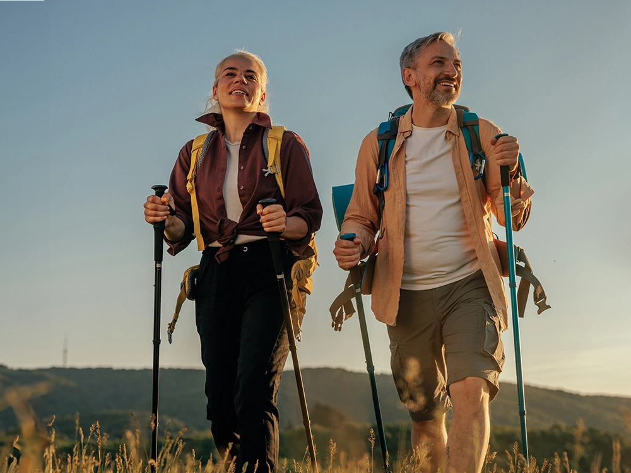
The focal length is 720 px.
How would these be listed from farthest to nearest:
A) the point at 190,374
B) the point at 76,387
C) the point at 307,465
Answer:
the point at 190,374 > the point at 307,465 > the point at 76,387

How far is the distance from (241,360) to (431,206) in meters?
1.58

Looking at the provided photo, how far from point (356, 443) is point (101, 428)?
5.84 ft

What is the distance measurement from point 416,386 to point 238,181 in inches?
71.5

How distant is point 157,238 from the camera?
4950mm

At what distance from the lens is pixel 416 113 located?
5070 mm

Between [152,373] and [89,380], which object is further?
[89,380]

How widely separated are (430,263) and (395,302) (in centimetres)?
34

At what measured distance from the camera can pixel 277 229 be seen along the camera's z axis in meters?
4.41

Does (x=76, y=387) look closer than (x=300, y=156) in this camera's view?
Yes

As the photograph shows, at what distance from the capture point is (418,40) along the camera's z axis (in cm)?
519

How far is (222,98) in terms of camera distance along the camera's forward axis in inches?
202

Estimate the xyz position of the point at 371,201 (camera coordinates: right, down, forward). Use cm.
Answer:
(39, -24, 502)

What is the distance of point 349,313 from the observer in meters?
4.95

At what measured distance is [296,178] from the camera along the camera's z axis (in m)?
4.86

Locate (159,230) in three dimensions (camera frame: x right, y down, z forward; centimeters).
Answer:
(-106, -4, 488)

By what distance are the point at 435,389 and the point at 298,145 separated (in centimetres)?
189

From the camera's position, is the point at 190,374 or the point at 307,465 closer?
the point at 307,465

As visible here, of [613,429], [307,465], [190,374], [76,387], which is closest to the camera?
[76,387]

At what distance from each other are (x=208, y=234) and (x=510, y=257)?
1.99 meters

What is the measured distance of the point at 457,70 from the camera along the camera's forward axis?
5.03m

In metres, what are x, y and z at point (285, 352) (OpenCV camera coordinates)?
(-0.19, 0.74, 4.60)

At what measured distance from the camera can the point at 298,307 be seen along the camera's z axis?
187 inches
